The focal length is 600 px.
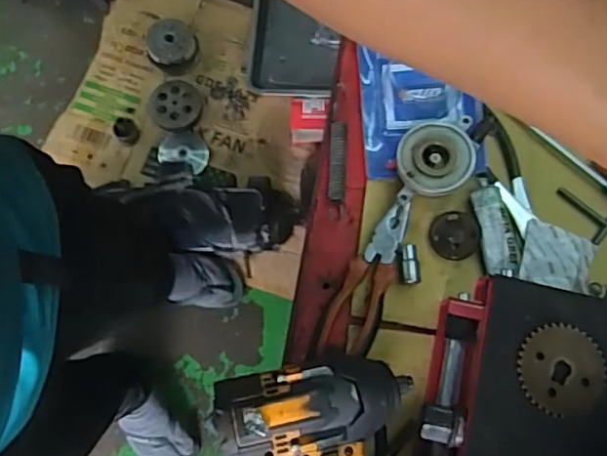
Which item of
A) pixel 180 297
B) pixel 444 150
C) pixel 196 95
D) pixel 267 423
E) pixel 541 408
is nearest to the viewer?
pixel 541 408

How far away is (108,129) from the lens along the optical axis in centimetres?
137.4

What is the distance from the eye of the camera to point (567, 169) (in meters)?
0.635

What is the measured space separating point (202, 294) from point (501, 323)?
0.883 m

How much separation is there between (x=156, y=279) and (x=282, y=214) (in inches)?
28.55

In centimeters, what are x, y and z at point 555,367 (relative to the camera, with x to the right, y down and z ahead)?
(18.2, 10.0, 42.6)

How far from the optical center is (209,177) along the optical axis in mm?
1351

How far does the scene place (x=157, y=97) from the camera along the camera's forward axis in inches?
53.73

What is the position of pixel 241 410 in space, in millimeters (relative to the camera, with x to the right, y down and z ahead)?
(-50, 148, 487)

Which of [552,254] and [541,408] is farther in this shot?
[552,254]

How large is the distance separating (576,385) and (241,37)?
124.4 centimetres

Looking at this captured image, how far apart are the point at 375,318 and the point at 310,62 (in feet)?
3.245

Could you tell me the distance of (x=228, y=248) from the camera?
125.5 centimetres

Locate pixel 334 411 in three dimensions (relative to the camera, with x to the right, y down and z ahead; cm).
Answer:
(2.5, 15.0, 49.1)

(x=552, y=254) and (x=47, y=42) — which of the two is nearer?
(x=552, y=254)

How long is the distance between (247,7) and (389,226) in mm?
1059

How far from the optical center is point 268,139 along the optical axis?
138.1 centimetres

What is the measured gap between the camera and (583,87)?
0.728 feet

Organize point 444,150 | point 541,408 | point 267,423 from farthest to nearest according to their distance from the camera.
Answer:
point 444,150 > point 267,423 > point 541,408

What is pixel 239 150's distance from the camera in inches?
54.28

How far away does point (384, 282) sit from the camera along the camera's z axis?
579 mm

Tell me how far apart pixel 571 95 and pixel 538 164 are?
0.441 m

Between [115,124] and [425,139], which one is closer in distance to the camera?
[425,139]
